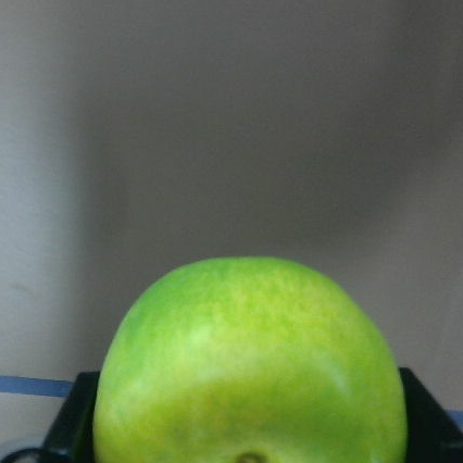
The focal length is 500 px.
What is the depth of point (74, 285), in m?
0.243
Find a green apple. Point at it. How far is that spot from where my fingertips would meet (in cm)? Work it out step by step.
Where the fingertips would meet: at (240, 384), depth ≈ 16.0 cm
Green apple: at (243, 360), depth ≈ 12.2 cm
Ahead = object depth - fingertip depth = 12.2 - 16.0 = -3.8 cm
Right of the fingertips ≈ -0.2 cm
Down from the fingertips ≈ -2.0 cm
Total distance = √(ahead² + right² + down²) = √((-3.8)² + (-0.2)² + (-2.0)²) = 4.3 cm
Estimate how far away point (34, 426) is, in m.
0.266
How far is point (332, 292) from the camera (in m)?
0.146
